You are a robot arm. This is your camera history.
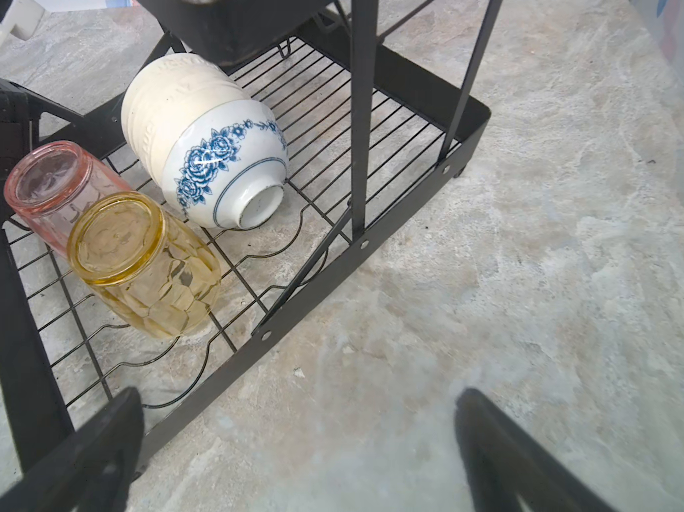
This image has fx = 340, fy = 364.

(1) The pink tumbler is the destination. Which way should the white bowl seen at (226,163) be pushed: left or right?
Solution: left
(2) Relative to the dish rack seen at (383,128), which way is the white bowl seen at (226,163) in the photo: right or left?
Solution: left
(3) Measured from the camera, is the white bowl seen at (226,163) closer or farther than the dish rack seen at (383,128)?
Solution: closer
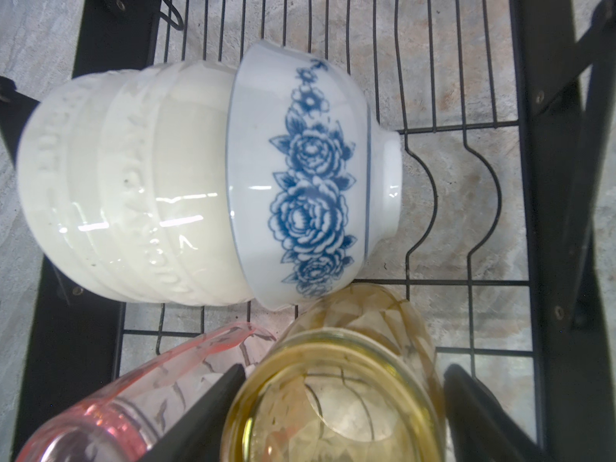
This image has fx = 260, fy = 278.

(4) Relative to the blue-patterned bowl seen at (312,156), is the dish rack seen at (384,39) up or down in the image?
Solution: up
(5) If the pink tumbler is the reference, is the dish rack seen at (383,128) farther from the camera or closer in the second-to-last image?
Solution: farther
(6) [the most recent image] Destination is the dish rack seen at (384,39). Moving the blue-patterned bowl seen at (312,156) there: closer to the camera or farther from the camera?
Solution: farther
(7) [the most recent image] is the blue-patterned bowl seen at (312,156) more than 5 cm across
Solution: yep
